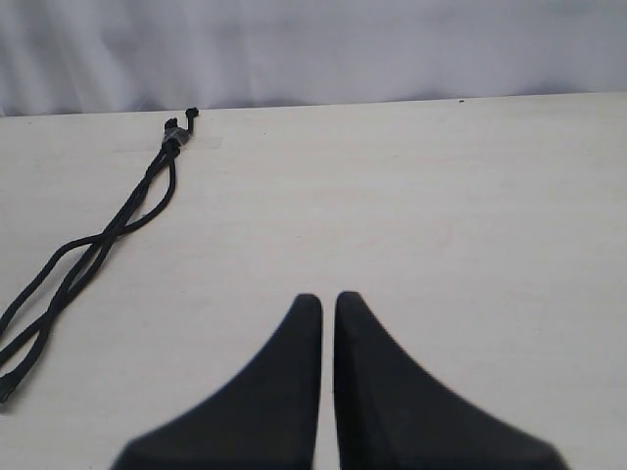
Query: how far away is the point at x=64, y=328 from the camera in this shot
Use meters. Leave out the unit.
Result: 0.376
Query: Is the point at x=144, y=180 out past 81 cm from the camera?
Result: No.
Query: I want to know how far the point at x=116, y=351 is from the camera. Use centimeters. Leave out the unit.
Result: 35.4
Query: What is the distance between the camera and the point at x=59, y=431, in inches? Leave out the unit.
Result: 11.9
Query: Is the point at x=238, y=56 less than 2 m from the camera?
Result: Yes.
